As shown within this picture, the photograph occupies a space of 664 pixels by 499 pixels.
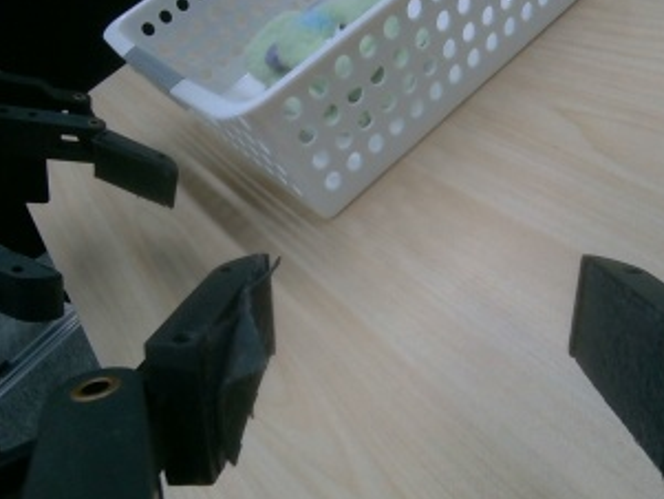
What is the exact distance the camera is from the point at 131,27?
1.109ft

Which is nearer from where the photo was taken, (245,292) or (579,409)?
(245,292)

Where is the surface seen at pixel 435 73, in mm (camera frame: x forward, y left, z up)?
(243, -54, 90)

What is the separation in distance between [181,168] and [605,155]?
0.891ft

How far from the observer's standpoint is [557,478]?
0.147m

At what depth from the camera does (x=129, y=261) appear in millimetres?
312

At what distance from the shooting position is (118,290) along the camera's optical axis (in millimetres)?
300

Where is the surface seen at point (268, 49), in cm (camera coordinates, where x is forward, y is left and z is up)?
(30.7, 3.9, 12.6)

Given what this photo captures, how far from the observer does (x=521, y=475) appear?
152 millimetres

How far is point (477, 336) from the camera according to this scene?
187 mm

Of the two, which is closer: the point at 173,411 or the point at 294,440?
the point at 173,411

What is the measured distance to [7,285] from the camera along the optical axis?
16.3 cm

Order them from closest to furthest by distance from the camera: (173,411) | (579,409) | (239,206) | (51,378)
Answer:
1. (173,411)
2. (579,409)
3. (239,206)
4. (51,378)

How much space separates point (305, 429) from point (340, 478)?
25 mm

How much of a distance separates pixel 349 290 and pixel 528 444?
103 millimetres

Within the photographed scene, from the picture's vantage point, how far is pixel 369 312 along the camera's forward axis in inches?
8.47

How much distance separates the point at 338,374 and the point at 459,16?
7.10 inches

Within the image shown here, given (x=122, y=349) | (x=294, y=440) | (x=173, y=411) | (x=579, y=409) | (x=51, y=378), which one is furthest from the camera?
(x=51, y=378)

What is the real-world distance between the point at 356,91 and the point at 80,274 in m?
0.220

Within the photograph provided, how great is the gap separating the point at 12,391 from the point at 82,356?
0.213 m

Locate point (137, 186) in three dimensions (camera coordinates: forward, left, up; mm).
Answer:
(238, 92, 30)

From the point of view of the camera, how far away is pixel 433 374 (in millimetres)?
186

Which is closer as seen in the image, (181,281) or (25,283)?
(25,283)
